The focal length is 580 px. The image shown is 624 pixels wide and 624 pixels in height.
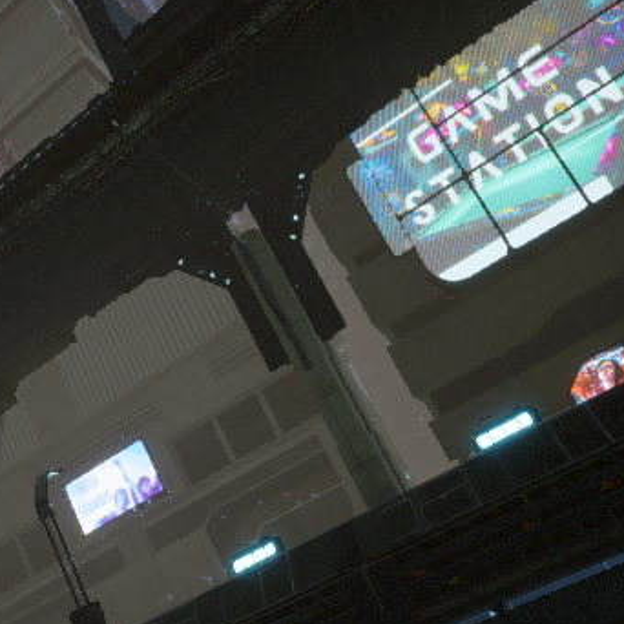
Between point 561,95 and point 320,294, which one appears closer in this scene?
point 320,294

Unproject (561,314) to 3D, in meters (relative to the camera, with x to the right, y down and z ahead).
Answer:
(8.45, 0.26, 20.73)

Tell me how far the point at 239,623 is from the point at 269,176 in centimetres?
1053

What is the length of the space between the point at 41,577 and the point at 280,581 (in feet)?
77.4

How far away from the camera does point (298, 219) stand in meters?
15.2

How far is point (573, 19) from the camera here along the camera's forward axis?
69.1ft

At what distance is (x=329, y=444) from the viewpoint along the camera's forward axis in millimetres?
25091

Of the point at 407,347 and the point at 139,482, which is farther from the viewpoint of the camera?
the point at 139,482

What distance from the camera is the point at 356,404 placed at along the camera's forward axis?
14182mm

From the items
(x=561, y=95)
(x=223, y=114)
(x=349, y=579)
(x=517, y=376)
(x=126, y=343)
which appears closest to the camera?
(x=349, y=579)

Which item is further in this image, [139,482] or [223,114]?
[139,482]

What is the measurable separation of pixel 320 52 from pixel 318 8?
1.03 meters

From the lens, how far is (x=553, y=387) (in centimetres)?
1903

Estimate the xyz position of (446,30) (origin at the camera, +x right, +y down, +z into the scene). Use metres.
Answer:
(3.10, -6.45, 15.42)

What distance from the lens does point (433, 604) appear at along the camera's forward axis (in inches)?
368

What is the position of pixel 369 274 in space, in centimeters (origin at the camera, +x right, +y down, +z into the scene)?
(200, -117, 2155)

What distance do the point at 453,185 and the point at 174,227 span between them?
10004 mm

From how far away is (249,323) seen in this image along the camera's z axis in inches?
590

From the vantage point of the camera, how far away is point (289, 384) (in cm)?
2642

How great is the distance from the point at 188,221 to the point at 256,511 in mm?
14860

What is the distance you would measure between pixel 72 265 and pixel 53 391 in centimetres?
1696

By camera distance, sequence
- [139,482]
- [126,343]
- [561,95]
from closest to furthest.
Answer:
[561,95]
[139,482]
[126,343]

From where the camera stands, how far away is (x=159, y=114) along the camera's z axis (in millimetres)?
13339
